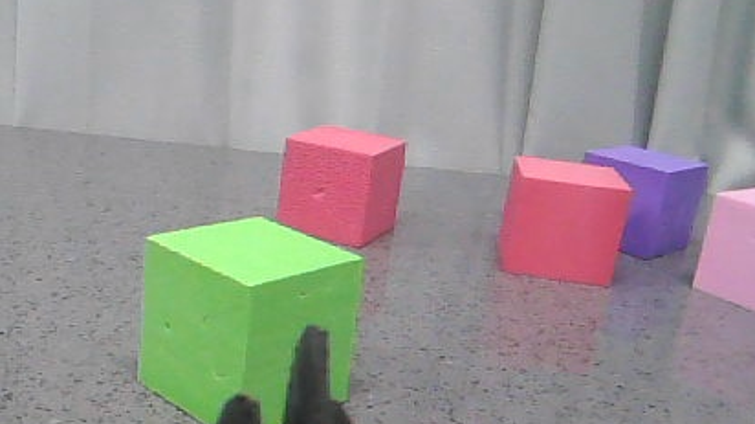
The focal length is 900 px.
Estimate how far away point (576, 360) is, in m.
0.42
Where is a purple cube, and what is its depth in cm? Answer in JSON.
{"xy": [667, 184], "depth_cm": 57.4}
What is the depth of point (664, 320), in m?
0.49
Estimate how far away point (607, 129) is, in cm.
78.5
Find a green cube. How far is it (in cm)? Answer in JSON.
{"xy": [237, 289], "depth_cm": 30.6}
